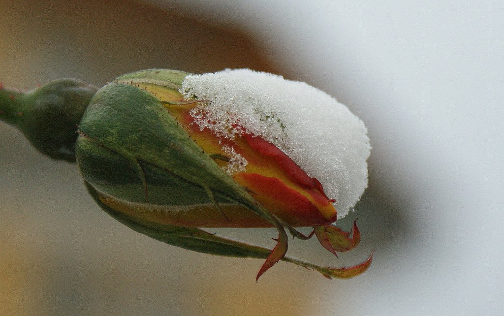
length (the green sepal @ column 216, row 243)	3 cm
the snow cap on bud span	2 cm
